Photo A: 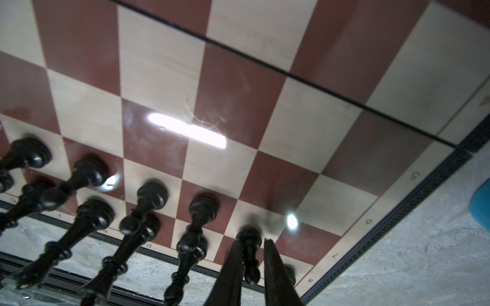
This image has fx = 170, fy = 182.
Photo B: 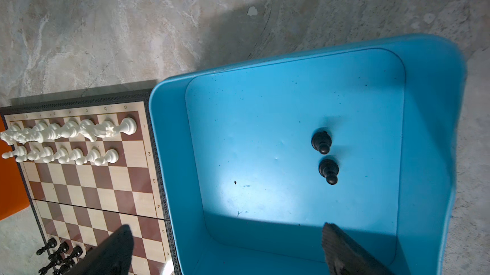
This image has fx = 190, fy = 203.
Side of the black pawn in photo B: right.
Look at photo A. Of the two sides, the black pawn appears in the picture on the left.
